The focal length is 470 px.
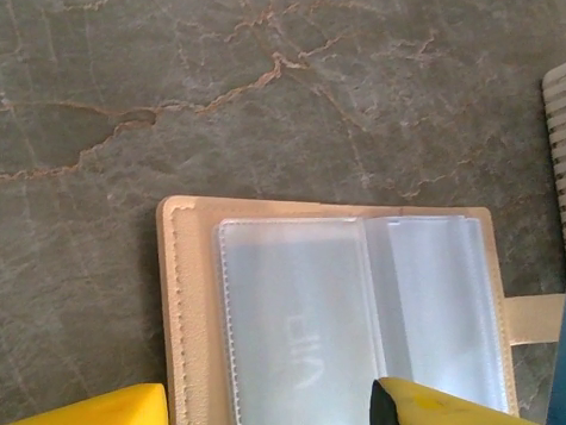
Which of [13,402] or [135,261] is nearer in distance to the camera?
[13,402]

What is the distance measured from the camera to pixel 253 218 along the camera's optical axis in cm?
13.4

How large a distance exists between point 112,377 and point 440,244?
0.426ft

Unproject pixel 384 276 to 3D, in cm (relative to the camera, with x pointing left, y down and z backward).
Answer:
(-3.4, 2.2, -16.1)

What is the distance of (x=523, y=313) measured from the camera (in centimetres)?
21.9

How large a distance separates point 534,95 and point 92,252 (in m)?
0.280

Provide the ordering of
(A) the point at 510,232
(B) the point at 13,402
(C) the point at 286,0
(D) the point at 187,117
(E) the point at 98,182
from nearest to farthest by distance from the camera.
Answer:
(B) the point at 13,402
(E) the point at 98,182
(D) the point at 187,117
(C) the point at 286,0
(A) the point at 510,232

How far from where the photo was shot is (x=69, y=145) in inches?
4.45

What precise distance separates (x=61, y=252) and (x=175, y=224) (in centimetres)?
2.8

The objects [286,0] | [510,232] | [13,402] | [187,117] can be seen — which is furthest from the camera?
[510,232]

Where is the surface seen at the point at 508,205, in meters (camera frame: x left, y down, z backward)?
(-0.115, -0.003, -0.245)

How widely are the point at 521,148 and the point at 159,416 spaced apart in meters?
0.249

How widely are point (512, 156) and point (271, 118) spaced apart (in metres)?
0.164

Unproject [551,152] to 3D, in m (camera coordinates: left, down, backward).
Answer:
(-0.162, -0.036, -0.290)

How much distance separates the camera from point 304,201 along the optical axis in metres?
0.159

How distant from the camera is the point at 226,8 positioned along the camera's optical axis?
0.154 m

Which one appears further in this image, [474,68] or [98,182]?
[474,68]

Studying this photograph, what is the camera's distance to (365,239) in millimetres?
159

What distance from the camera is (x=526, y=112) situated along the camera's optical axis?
0.919ft

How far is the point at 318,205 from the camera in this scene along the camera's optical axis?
155 millimetres

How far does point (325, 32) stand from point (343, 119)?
35 mm

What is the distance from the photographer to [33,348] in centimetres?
9.9
